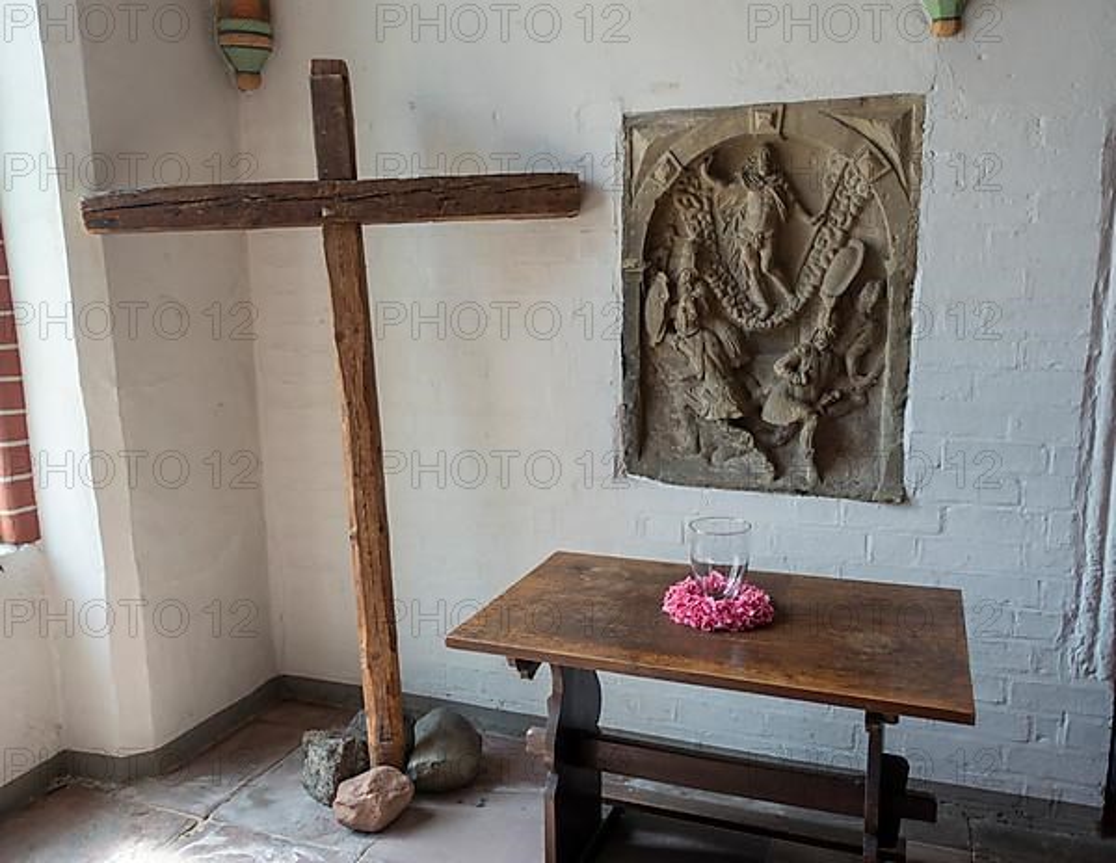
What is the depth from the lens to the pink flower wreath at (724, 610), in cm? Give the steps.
Opposite edges: (661, 600), (774, 612)
Real size across the line of sight: about 25.0 cm
Apparent size = sqrt((774 - 661)^2 + (612 - 600)^2) = 114 px
Focal length: about 950 px
Depth = focal length * real size / apparent size = 950 * 25.0 / 114 = 208.3 cm
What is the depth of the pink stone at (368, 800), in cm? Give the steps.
Opposite edges: (333, 800), (412, 800)
Real size across the line of sight: about 21.5 cm
Apparent size = 412 - 333 = 79 px
Depth = focal length * real size / apparent size = 950 * 21.5 / 79 = 258.5 cm
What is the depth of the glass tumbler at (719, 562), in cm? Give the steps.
Opposite edges: (718, 516), (718, 599)
Real size across the line of sight: about 19.0 cm
Apparent size = 599 - 516 = 83 px
Depth = focal length * real size / apparent size = 950 * 19.0 / 83 = 217.5 cm
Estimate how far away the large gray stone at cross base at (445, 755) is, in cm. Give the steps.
Opposite edges: (442, 706), (442, 793)
Real size across the line of sight: about 25.6 cm
Apparent size = 793 - 706 = 87 px
Depth = focal length * real size / apparent size = 950 * 25.6 / 87 = 279.5 cm
